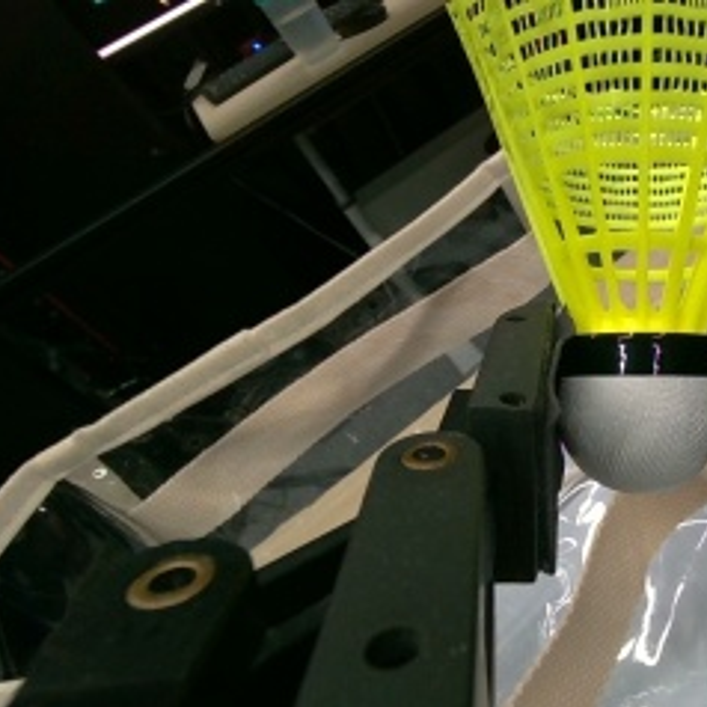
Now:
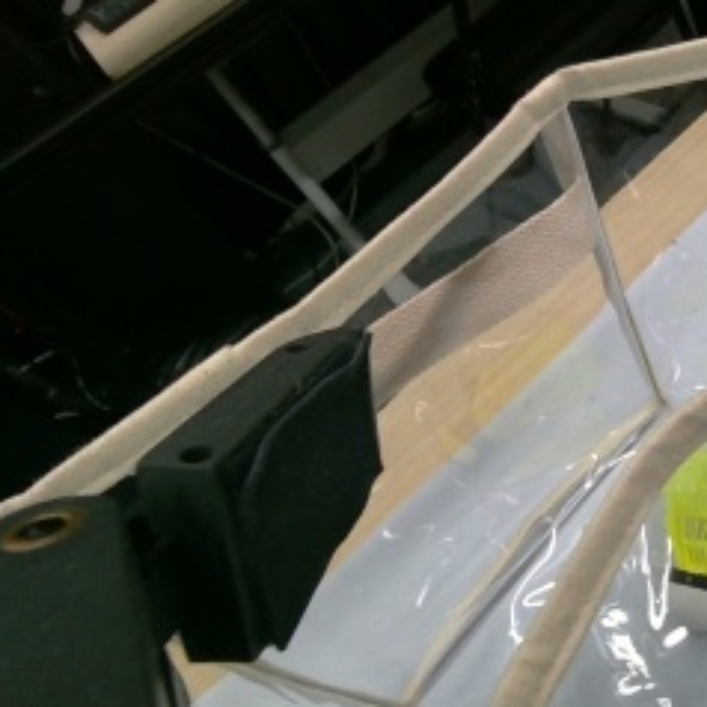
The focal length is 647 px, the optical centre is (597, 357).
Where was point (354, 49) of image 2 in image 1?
[427, 121]
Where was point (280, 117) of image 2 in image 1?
[356, 179]
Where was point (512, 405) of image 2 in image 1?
hidden
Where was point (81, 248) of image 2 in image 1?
[172, 287]
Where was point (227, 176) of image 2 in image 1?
[304, 230]
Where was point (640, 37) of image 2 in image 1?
hidden
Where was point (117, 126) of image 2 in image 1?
[212, 181]
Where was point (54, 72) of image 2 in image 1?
[171, 136]
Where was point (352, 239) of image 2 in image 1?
[410, 291]
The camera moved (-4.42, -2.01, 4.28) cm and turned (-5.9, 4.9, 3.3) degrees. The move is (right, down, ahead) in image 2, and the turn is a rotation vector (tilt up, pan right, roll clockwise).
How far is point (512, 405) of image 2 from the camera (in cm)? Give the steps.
In image 1: hidden, so can't triangulate
Depth ≈ 39.0 cm
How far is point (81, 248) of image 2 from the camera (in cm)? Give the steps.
In image 1: (172, 287)
Lens distortion: small
Without the rotation = (172, 287) rotated by (5.9, -4.9, -3.3) degrees = (75, 240)
Shift in y = 240 − 248 = -8 px, too small to triangulate
Depth ≈ 135.2 cm
